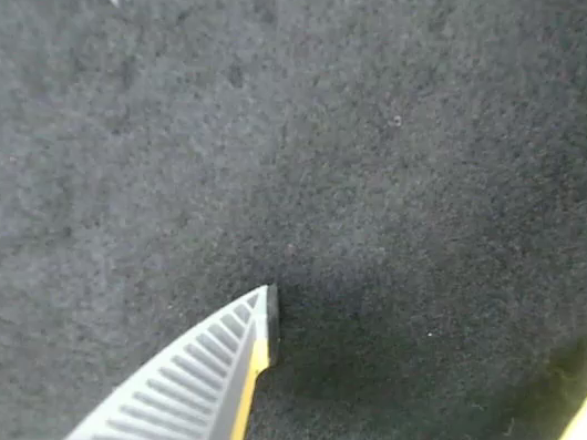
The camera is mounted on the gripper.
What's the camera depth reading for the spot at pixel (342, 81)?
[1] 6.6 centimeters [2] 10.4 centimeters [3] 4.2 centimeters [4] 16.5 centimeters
2
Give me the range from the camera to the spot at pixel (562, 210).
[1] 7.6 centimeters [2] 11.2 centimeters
2
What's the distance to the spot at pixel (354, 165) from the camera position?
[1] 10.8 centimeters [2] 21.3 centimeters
1
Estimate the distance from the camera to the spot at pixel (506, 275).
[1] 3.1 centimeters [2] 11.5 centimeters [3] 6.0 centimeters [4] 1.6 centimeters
2
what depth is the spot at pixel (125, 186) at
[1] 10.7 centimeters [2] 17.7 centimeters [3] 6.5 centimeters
1
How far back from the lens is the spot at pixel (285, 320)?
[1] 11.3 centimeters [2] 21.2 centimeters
1
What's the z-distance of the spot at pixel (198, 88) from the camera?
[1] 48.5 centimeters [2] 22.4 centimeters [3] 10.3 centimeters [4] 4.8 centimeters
3
